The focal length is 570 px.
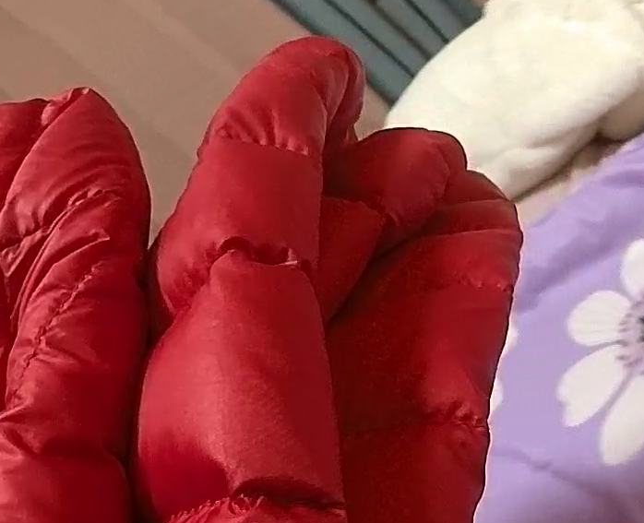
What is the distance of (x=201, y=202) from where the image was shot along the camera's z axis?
0.285 feet

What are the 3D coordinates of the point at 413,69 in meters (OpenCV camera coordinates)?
(0.233, -0.454, 1.291)

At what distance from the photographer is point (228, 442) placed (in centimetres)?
6.6

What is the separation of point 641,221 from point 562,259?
9.7cm

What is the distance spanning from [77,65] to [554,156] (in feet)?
4.516

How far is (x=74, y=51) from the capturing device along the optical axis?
57.60 inches

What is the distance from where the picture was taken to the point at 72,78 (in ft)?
4.958

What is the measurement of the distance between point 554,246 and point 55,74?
1.486m

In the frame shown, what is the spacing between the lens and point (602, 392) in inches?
16.83

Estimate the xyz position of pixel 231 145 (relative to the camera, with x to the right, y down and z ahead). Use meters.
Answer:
(-0.014, -0.019, 0.092)

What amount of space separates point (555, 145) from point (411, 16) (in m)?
0.781

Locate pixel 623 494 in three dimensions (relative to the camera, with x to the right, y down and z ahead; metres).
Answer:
(0.220, 0.144, 0.333)

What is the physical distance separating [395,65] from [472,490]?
1326 mm

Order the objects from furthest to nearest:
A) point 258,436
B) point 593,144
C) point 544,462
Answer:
point 593,144, point 544,462, point 258,436

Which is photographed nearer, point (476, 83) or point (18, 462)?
point (18, 462)

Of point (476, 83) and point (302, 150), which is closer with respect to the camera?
point (302, 150)

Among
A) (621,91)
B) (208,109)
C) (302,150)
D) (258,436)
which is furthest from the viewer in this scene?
(208,109)

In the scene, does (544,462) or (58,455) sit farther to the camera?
(544,462)

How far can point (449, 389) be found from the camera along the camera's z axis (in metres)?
0.092

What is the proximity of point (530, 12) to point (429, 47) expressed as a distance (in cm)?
70.7

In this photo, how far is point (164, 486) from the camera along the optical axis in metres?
0.071

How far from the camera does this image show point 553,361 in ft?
1.667

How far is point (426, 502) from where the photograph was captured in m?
0.081
